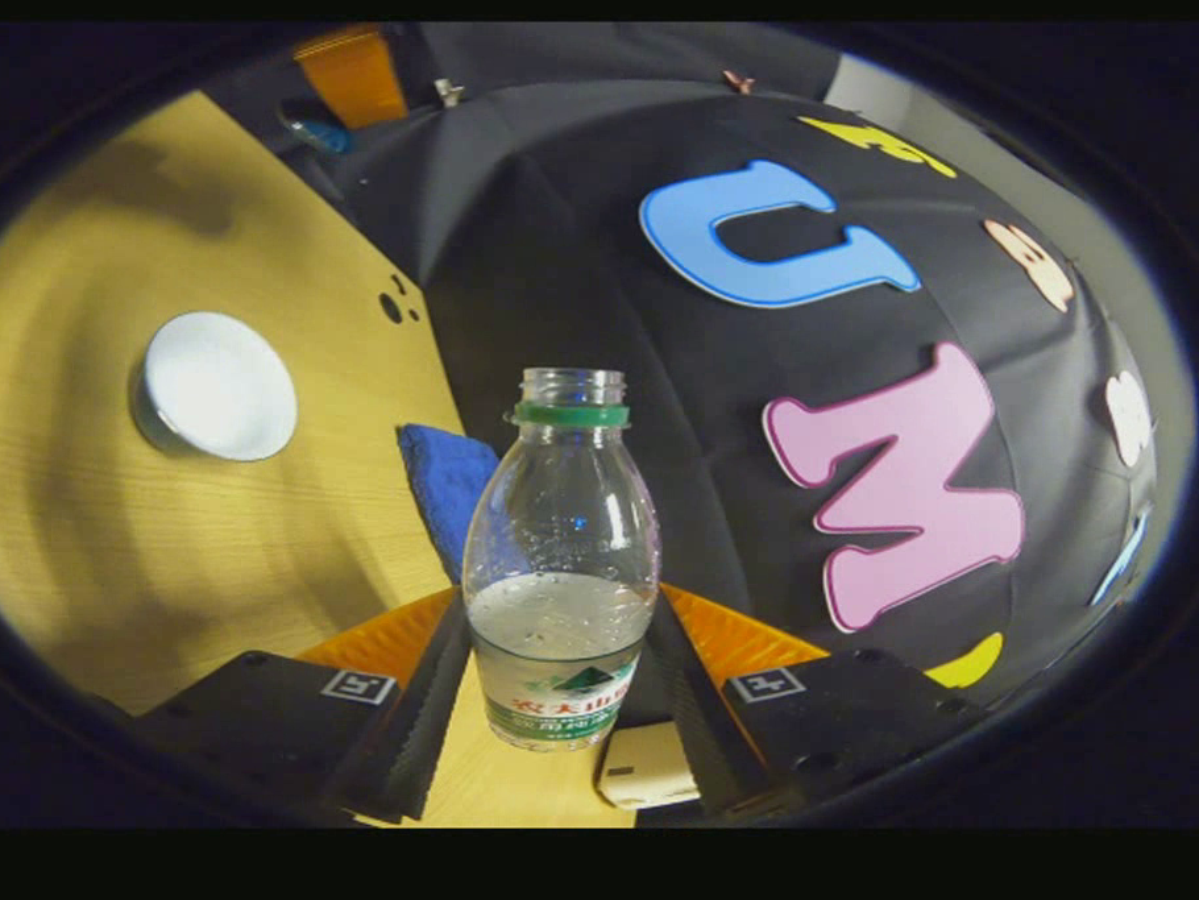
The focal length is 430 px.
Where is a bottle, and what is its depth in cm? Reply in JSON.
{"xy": [560, 546], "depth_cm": 11.4}
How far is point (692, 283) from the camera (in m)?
0.56
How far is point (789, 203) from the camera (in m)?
0.50
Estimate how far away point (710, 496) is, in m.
0.55
